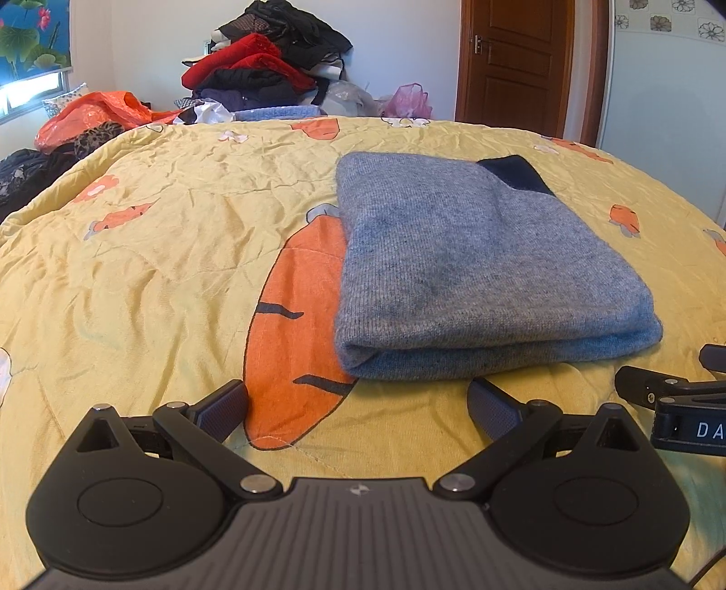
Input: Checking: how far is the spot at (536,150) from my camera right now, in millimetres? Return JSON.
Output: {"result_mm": 523}
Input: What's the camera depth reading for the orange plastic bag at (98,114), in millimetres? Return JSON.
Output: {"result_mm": 610}
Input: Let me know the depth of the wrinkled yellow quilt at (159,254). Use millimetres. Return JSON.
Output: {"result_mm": 232}
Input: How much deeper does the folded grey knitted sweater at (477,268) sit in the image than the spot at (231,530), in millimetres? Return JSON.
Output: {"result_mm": 136}
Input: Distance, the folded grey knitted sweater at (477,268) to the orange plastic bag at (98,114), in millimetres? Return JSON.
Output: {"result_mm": 1010}
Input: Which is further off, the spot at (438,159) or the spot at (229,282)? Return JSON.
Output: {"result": "spot at (438,159)"}
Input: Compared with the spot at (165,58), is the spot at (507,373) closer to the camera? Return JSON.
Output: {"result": true}
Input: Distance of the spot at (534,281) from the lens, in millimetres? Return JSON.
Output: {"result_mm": 172}
